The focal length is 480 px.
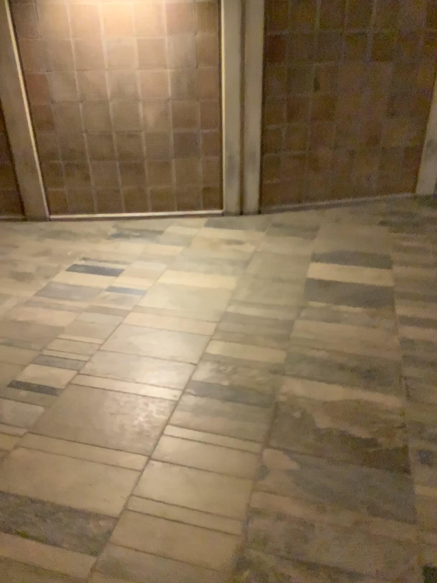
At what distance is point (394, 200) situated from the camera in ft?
16.3

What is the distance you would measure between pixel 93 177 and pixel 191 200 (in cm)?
95

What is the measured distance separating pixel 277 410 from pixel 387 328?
39.3 inches

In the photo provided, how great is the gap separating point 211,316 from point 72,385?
0.97m

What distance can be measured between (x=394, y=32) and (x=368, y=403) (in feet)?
11.7

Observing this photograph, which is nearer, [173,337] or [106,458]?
[106,458]

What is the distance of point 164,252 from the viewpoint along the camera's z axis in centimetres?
394

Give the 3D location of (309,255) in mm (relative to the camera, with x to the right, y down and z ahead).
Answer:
(746, -244, 3859)

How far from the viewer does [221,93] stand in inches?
165

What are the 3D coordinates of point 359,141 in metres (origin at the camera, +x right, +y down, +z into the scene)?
(1.39, -1.41, 4.66)

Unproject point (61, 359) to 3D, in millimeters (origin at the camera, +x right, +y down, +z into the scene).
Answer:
(-871, 416, 2654)

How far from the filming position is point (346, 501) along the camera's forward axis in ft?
5.91

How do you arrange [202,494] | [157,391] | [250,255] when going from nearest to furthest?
[202,494], [157,391], [250,255]

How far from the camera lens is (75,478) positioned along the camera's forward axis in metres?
1.92

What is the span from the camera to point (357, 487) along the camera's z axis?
1851mm

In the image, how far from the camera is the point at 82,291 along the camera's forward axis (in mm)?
3367

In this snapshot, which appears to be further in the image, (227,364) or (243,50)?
(243,50)

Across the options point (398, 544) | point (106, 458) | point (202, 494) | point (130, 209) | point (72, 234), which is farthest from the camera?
point (130, 209)

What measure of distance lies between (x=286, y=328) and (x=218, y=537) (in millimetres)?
1431

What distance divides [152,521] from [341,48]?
161 inches

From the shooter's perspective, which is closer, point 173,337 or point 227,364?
point 227,364

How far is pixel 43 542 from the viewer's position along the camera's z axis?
66.4 inches

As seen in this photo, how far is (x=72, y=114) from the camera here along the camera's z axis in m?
4.22
